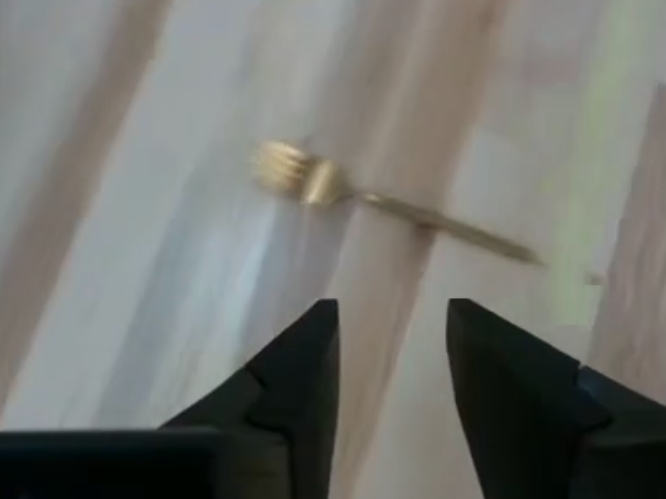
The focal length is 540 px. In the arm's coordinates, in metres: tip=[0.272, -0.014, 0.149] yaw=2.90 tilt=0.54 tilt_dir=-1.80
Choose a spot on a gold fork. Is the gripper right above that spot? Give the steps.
Gold fork: at (297, 174)
Where the gripper would land: (370, 330)
Error right in the image ≈ -0.036 m
Error up in the image ≈ 0.079 m
Image right, in the arm's axes = (cos(yaw), sin(yaw)) = (cos(2.90), sin(2.90)) = (-0.971, 0.239)
Image up, in the arm's axes = (-sin(yaw), cos(yaw)) = (-0.239, -0.971)
Move = error right * image right + error up * image up = -0.036 * (-0.971, 0.239) + 0.079 * (-0.239, -0.971) = (0.016, -0.085) m
Goal = tip + move = (0.272, -0.014) + (0.016, -0.085) = (0.288, -0.099) m
Length of the move = sqrt(0.016^2 + (-0.085)^2) = 0.086 m
Lined up (within 0.02 m)? 0.086 >= 0.02, so no
